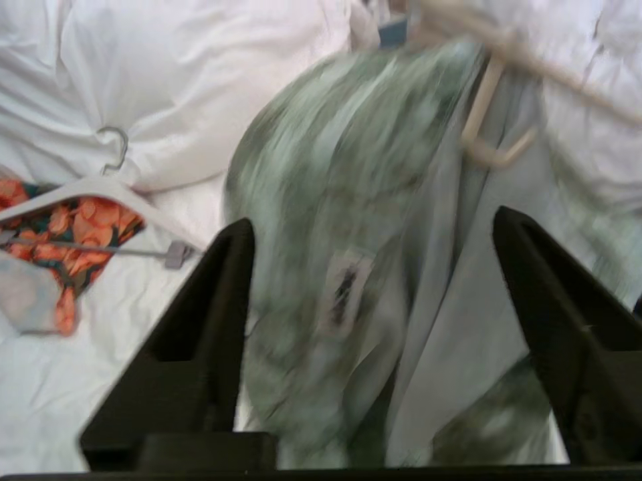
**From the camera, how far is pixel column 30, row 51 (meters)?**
0.748 meters

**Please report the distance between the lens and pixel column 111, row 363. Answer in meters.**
0.610 meters

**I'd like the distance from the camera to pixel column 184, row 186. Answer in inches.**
34.5 inches

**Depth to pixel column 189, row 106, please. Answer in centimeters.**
80.9 centimeters

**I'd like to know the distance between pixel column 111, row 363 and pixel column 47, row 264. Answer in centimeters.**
22.2 centimeters

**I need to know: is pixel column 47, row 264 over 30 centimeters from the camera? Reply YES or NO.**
YES

